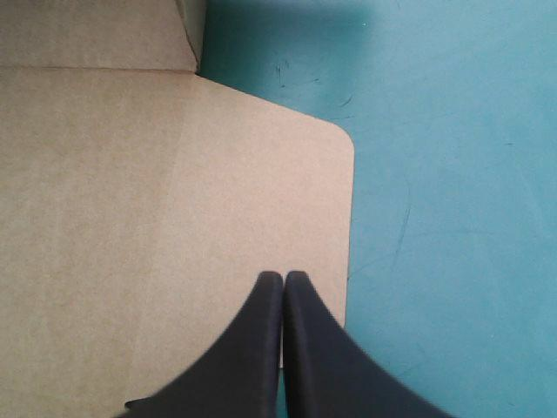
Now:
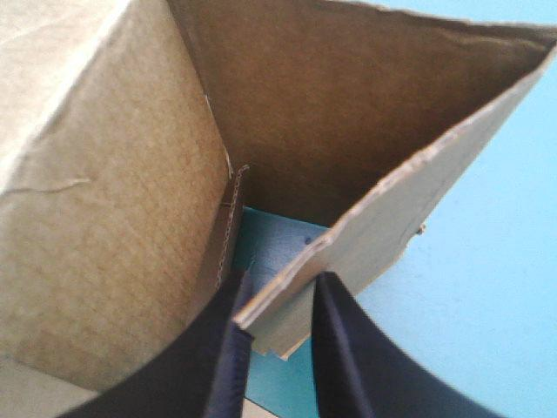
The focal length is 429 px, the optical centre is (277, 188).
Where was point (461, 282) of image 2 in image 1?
out of view
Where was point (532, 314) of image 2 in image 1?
out of view
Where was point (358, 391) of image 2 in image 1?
on the gripper
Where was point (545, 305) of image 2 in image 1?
out of view
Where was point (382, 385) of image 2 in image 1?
on the gripper
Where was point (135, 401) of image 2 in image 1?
on the gripper
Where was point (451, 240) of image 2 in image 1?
out of view
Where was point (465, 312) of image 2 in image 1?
out of view
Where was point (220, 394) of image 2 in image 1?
on the gripper
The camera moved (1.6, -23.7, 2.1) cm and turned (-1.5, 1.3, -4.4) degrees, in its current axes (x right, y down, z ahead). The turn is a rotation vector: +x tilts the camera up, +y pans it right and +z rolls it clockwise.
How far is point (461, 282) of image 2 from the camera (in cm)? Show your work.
Match in image 1: out of view, so can't triangulate
Estimated depth ≈ 25.7 cm
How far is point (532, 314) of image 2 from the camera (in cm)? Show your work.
Match in image 1: out of view, so can't triangulate
Estimated depth ≈ 25.0 cm
